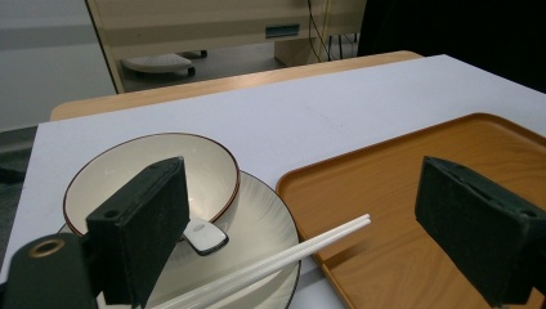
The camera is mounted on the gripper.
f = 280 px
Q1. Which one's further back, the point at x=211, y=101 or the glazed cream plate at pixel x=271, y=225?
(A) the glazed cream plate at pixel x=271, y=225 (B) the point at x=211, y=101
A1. B

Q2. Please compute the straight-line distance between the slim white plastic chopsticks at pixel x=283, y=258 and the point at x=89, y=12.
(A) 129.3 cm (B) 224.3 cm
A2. A

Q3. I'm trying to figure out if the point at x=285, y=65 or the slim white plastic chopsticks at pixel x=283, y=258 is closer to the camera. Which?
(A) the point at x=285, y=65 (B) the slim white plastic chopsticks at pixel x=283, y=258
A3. B

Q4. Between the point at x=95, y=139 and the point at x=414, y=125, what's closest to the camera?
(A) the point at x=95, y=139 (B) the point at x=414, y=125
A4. A

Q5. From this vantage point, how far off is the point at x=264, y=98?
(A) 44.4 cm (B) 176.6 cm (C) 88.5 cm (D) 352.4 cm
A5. A

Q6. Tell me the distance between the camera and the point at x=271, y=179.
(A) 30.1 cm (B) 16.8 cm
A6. A

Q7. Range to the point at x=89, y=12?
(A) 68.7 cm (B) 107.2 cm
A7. B

